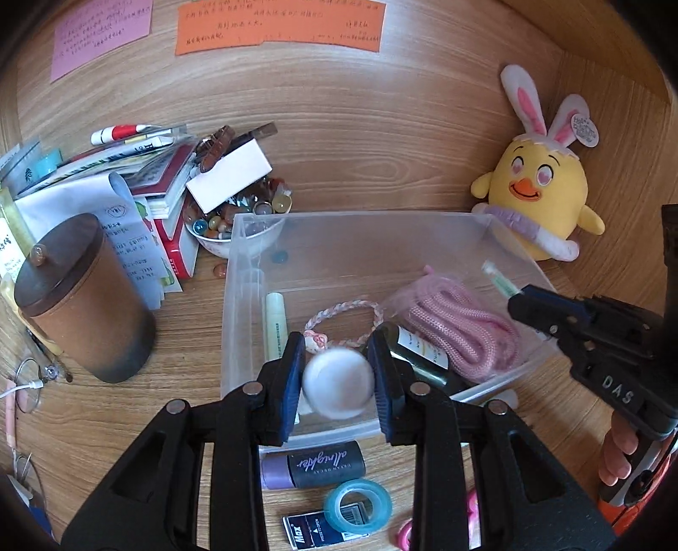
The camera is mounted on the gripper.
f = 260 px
If I'm looking through this camera, how far away is the spot at x=423, y=298?
Answer: 20.1cm.
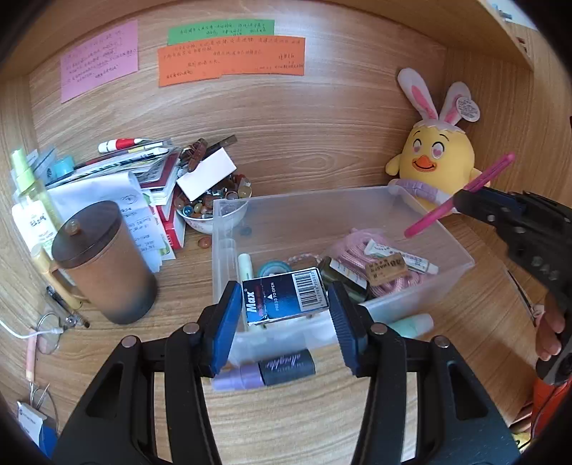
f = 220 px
If I'm looking through this camera, how far away is the spot at x=357, y=235?
Answer: 26.4cm.
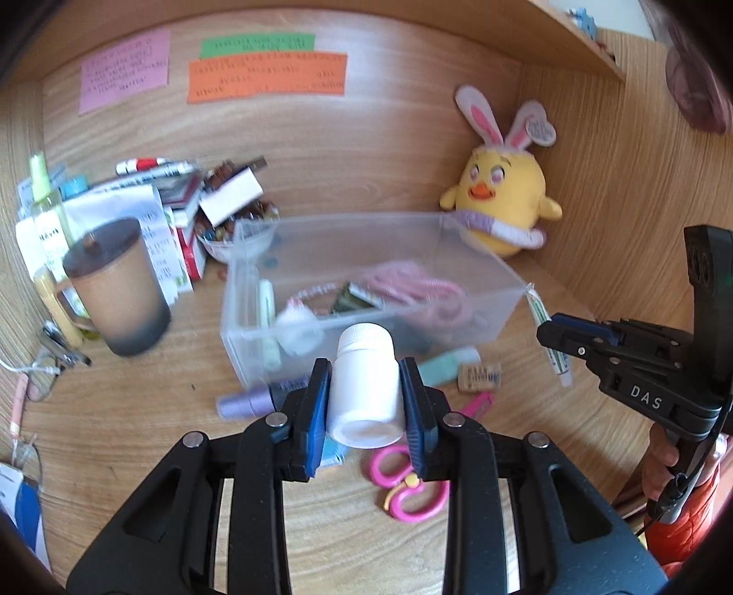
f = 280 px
If I'm looking through this camera, how far away is the spot at x=451, y=199?
Answer: 44.4cm.
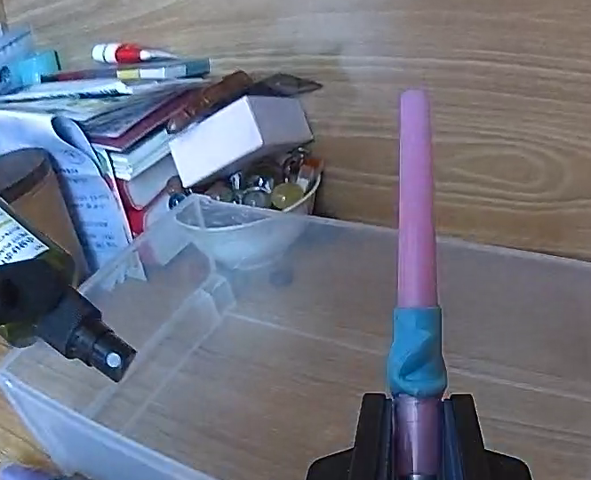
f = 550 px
If I'm looking through this camera, how far away is the spot at x=545, y=205?
Answer: 33.8cm.
